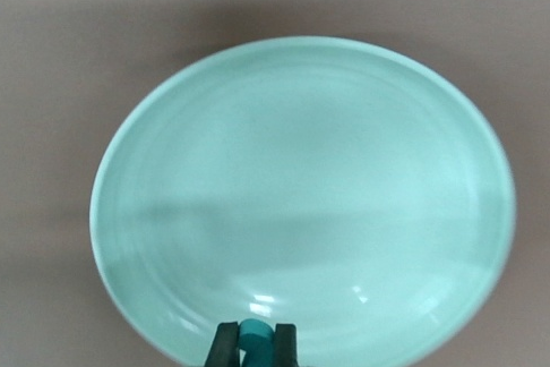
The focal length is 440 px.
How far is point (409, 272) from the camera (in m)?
0.24
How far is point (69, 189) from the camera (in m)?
0.22
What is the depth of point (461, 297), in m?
0.23
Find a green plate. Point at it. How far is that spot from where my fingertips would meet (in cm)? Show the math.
Where the fingertips would meet: at (255, 348), depth ≈ 16.4 cm
Green plate: at (302, 201), depth ≈ 21.9 cm
Forward = object depth - fingertip depth = 21.9 - 16.4 = 5.5 cm
Right of the fingertips ≈ 2.0 cm
Down from the fingertips ≈ -5.3 cm
Distance = sqrt(forward^2 + right^2 + down^2) = sqrt(5.5^2 + 2.0^2 + (-5.3)^2) = 7.9 cm
